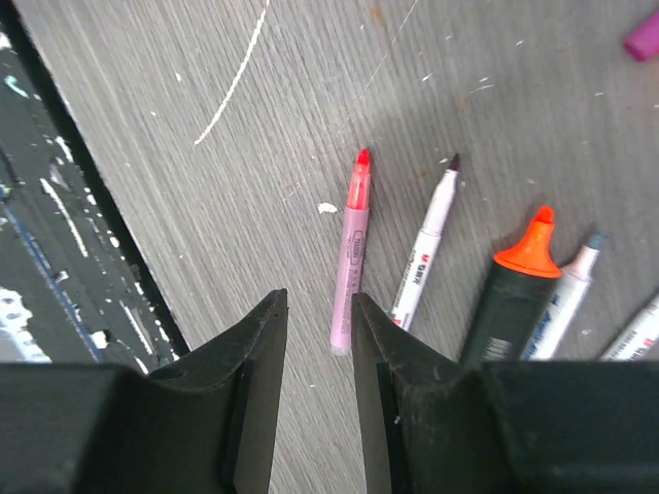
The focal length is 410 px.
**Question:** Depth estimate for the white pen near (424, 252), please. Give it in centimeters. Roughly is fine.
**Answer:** 18

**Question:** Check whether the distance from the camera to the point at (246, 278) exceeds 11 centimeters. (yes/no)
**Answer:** yes

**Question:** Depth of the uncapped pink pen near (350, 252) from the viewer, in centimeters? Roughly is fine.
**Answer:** 19

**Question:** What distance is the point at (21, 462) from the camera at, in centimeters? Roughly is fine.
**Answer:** 3

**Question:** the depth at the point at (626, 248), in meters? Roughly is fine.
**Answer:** 0.17

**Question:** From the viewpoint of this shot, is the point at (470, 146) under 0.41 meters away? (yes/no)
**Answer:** yes

